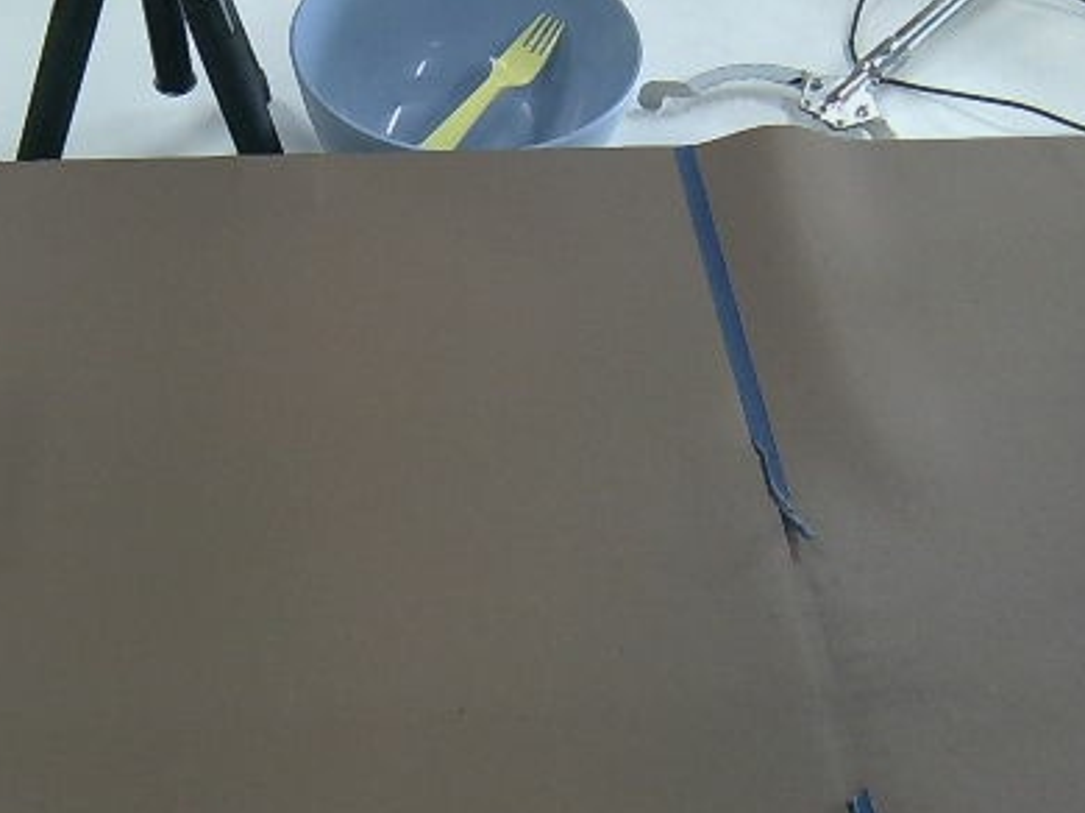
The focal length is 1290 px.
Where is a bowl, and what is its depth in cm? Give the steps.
Pixel: (404, 29)
Opposite edges: (290, 43), (638, 43)
Size in pixels = 638 − 290 = 348 px
Actual size ≈ 19.5 cm
Distance = focal length × actual size ÷ size in pixels = 1290 × 19.5 ÷ 348 = 72.3 cm
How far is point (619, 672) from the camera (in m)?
0.50
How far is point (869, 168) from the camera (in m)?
0.66
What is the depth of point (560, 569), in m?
0.53
